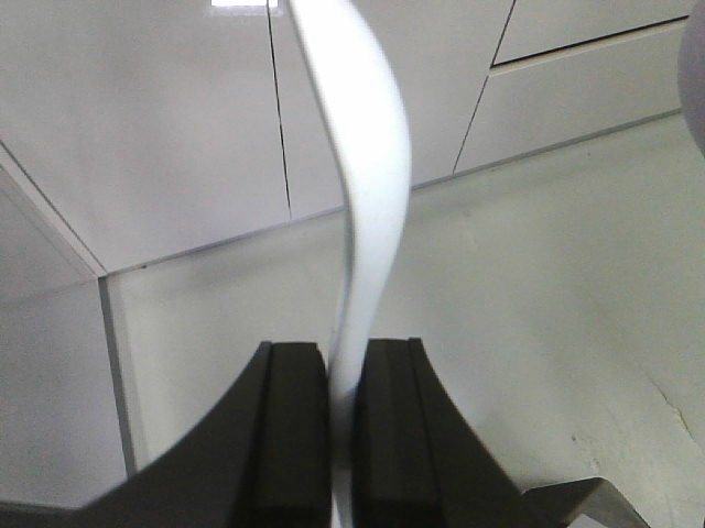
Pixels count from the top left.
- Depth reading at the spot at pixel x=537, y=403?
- Estimated at 1136 mm.
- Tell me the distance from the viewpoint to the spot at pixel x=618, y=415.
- It's about 1127 mm away.
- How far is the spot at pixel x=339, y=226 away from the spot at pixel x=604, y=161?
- Somewhere around 734 mm.
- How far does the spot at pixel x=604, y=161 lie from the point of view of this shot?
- Its depth is about 1463 mm.
